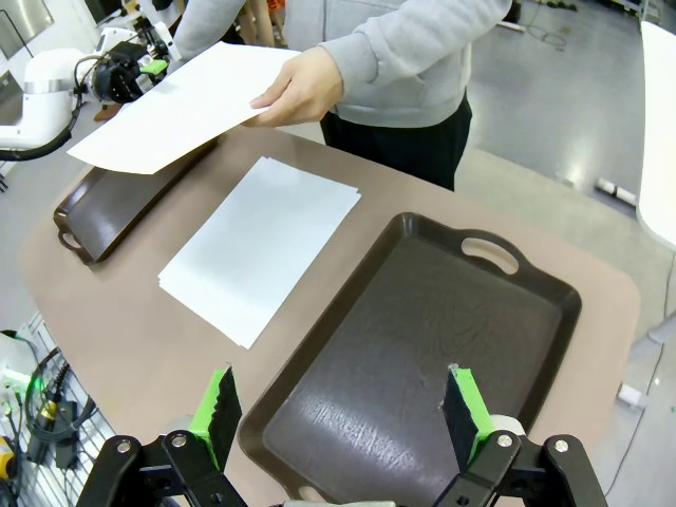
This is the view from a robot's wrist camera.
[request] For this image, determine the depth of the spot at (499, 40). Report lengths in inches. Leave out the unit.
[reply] 93.8
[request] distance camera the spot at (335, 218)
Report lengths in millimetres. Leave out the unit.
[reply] 585
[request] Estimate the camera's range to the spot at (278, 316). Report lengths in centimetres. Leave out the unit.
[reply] 51.5
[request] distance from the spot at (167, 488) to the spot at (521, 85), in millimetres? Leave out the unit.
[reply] 2619
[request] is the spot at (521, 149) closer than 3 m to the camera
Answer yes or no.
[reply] Yes
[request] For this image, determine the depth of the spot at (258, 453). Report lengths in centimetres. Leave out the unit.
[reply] 40.5
